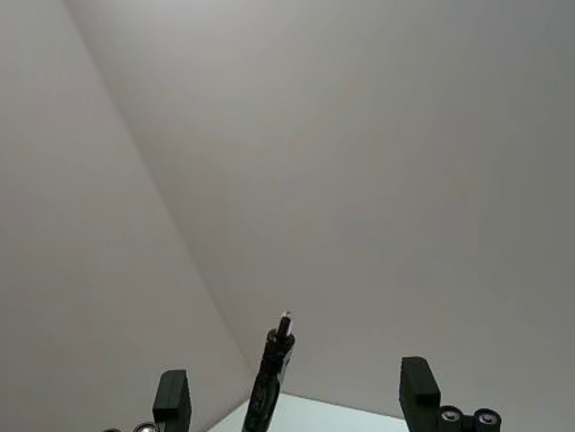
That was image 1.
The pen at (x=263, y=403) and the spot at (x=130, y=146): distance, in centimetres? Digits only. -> 89.1
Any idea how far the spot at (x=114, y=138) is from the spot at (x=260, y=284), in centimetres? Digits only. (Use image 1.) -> 40.9
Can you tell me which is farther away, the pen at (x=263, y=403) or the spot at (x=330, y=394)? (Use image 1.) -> spot at (x=330, y=394)
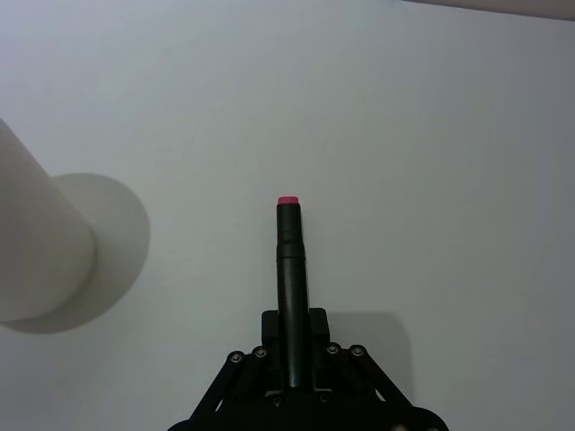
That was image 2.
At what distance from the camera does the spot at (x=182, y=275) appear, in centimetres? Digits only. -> 21.8
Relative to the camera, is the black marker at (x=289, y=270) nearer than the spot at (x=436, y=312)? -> Yes.
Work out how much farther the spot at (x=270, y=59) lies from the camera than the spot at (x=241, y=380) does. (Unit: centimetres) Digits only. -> 16.1
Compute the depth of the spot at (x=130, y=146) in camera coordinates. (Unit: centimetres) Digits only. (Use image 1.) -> 102.7
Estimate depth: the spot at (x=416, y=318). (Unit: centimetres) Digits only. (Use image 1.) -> 64.4
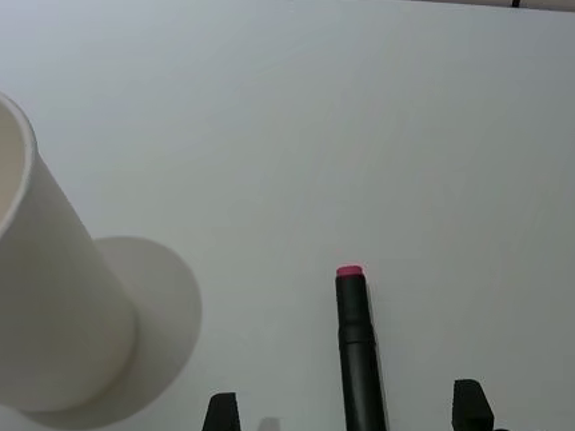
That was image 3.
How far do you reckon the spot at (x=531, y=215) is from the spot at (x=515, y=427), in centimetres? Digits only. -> 11.3
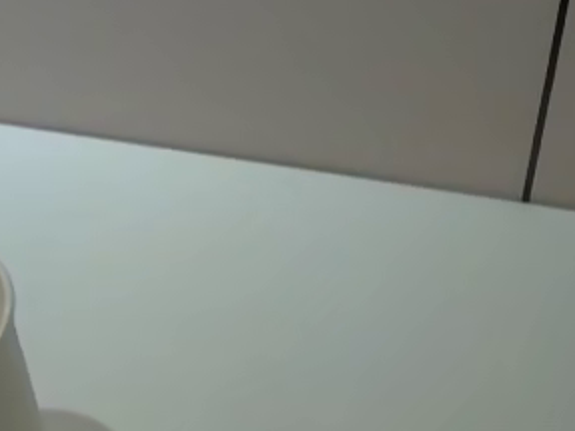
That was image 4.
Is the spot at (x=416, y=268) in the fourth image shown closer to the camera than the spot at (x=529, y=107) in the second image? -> No.
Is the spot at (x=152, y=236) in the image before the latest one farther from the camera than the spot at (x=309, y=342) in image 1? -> No.
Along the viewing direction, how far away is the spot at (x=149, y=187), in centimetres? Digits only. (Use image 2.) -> 24.1
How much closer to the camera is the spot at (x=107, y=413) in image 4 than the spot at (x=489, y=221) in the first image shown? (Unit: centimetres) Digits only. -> 13.1
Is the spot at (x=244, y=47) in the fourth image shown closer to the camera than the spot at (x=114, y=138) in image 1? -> Yes.
